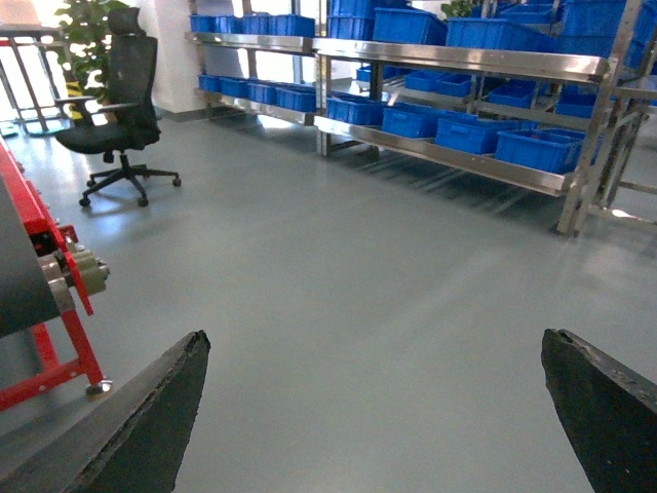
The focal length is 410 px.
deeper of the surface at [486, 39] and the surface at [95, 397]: surface at [486, 39]
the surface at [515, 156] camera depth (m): 2.2
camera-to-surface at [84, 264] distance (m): 0.6
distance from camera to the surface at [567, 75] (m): 1.9
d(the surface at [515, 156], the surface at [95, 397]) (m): 2.2
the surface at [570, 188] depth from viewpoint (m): 2.1
